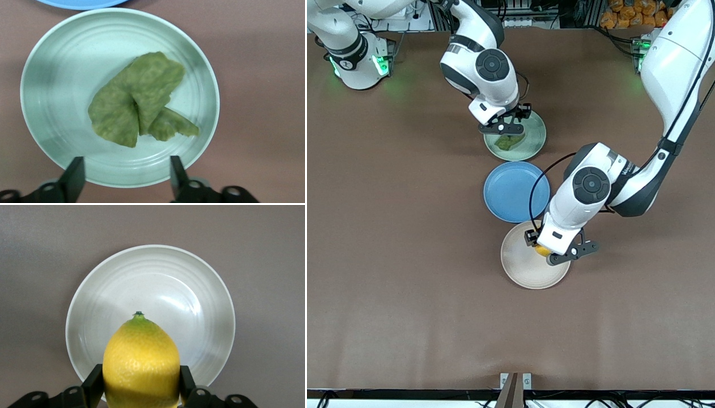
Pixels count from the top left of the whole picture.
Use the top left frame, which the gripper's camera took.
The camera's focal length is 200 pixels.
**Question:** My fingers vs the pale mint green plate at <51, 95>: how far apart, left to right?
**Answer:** 8.5 cm left

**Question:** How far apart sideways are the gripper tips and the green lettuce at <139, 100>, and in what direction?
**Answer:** 1.0 cm right

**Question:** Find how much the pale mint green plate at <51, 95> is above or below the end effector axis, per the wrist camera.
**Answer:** 4.8 cm up

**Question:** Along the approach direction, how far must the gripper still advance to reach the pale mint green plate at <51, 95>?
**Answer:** 6.0 cm

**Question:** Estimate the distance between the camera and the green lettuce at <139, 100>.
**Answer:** 18.1 cm

